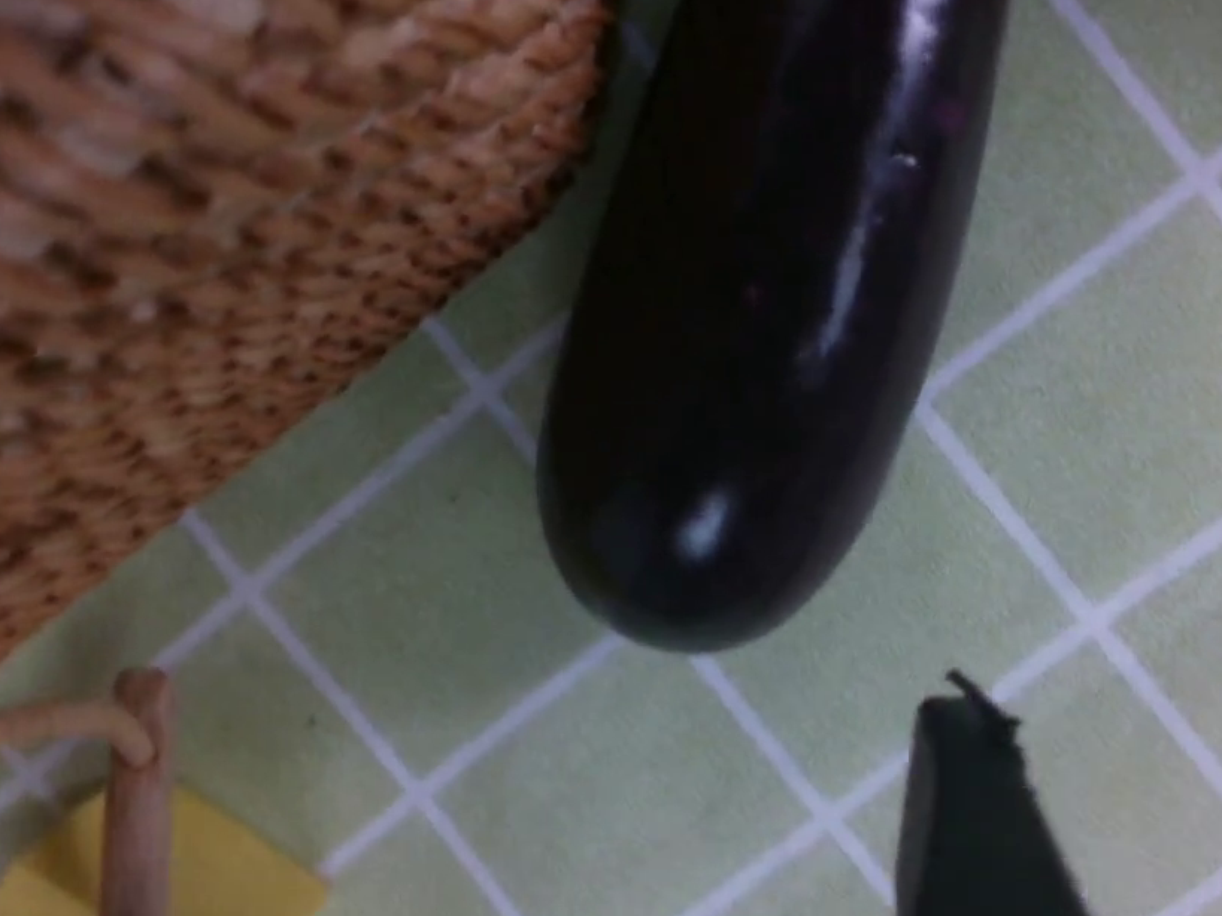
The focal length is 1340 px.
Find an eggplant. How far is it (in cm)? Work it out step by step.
Position in the image: (767, 281)
Edge pixels: (607, 208), (945, 307)
Apparent size = √((945 − 607)² + (307 − 208)²) = 352 px
Real size ≈ 4.2 cm
Distance from the camera = focal length × real size ÷ apparent size = 1340 × 4.2 ÷ 352 = 16.0 cm
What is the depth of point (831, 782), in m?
0.19
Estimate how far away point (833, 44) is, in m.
0.15
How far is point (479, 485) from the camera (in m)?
0.19
